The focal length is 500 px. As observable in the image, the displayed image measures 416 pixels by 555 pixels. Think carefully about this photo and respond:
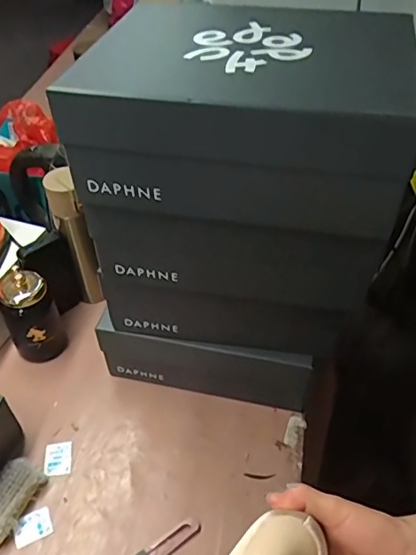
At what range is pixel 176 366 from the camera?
2.345 feet

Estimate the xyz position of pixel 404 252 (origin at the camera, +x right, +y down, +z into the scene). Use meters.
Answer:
(0.304, -0.038, 0.780)

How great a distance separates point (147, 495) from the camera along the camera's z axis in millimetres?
641

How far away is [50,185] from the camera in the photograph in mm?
712

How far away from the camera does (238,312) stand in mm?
598

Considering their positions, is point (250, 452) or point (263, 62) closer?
point (263, 62)

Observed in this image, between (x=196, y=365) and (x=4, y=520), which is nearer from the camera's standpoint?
(x=4, y=520)

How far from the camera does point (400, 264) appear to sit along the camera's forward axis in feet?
2.609

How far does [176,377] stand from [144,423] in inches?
3.13

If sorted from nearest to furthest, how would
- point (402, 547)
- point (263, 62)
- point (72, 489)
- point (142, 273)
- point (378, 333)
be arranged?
point (402, 547)
point (263, 62)
point (142, 273)
point (72, 489)
point (378, 333)

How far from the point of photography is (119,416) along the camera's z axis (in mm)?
724

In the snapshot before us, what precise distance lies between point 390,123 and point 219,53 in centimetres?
17.4

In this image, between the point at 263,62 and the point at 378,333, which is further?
the point at 378,333

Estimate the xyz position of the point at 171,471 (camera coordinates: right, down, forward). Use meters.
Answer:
(-0.049, 0.258, 0.661)

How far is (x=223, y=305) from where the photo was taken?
1.924ft

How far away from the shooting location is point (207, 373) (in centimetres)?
70.6

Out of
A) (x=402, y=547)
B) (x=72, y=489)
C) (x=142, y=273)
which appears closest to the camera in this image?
(x=402, y=547)

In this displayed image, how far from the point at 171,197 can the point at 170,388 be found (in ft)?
1.222

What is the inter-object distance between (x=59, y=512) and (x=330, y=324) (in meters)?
0.412

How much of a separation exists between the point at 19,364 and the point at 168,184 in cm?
46.4

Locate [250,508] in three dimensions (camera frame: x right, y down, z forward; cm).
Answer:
(5.5, 29.4, 63.1)

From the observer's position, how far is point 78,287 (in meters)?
0.852

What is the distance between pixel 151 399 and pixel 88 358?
0.135m
